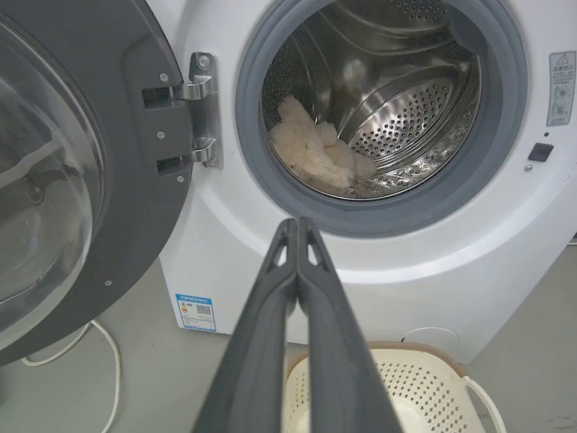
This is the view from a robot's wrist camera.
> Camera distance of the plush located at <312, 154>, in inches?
19.8
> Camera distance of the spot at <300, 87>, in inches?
25.9
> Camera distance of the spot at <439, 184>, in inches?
16.7
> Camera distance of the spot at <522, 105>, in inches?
12.0
